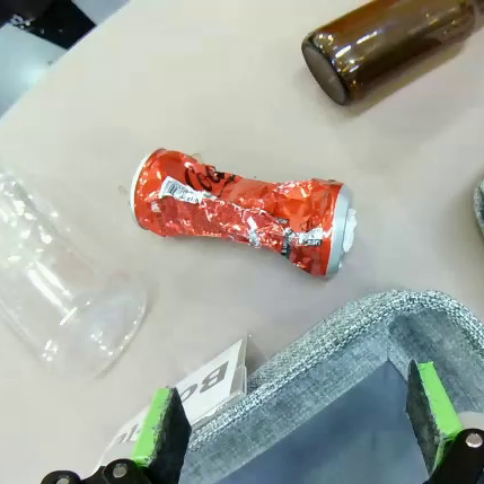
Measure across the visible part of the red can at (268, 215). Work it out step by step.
Physical size: about 12.6 cm
Endpoints: (132, 185), (352, 234)
Size in the image = sqrt((352 - 132)^2 + (234 - 185)^2) = 225 px
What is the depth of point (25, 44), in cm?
136.4
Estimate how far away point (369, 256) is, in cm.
24.6
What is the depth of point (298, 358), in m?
0.173
